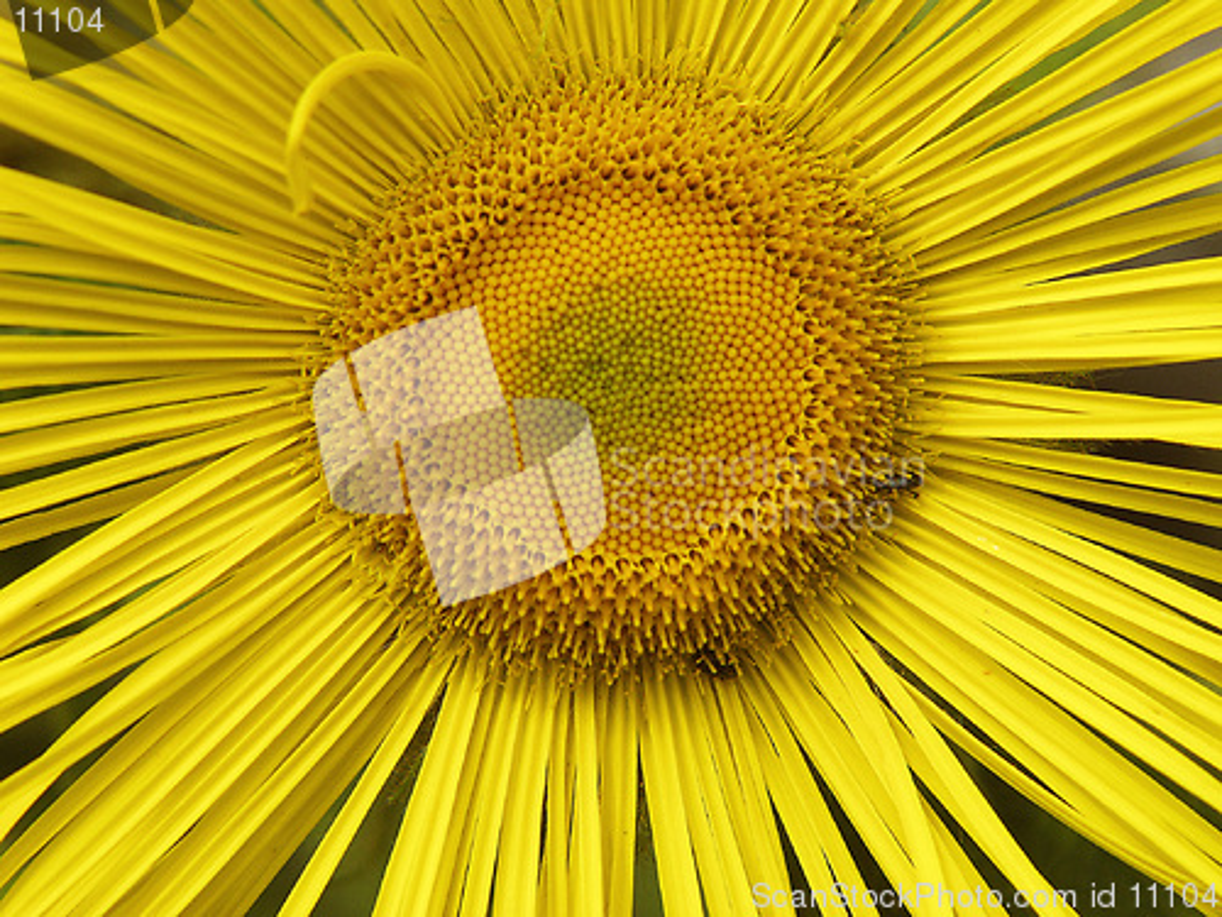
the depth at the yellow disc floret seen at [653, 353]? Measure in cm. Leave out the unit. 10.2
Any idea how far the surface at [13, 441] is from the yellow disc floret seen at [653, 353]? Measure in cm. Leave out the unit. 4.1
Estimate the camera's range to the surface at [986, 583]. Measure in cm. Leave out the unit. 10.8
